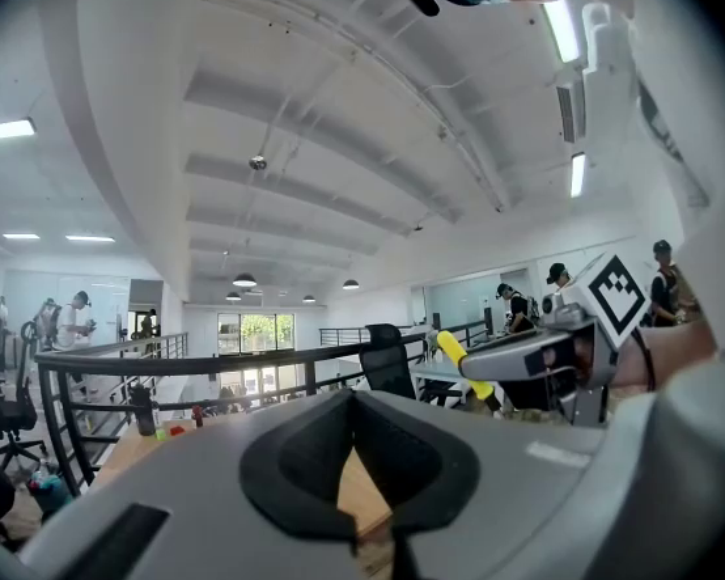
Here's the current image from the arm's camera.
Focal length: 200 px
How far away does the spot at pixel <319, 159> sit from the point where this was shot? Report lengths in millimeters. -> About 2904 millimeters from the camera.
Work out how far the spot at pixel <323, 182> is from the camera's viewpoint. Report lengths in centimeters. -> About 354 centimeters.
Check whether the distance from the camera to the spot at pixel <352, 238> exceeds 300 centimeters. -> yep
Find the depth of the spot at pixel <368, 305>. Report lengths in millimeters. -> Roughly 6307 millimeters from the viewpoint.
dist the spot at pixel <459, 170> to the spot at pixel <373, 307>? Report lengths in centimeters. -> Looks like 434 centimeters.
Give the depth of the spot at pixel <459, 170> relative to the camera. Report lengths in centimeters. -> Close to 316 centimeters.
